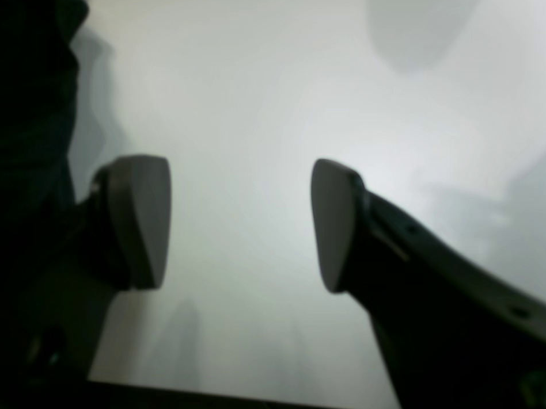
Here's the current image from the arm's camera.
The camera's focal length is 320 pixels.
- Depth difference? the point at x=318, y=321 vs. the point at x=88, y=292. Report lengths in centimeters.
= 13.0
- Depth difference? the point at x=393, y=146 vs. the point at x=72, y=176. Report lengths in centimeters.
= 6.5
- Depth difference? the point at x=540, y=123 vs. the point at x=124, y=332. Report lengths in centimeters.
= 11.1
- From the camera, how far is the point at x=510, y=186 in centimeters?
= 26.1
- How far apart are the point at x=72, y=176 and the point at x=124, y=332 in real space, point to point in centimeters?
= 9.7
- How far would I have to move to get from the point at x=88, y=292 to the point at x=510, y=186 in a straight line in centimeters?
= 29.6
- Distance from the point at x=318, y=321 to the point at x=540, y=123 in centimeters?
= 25.2
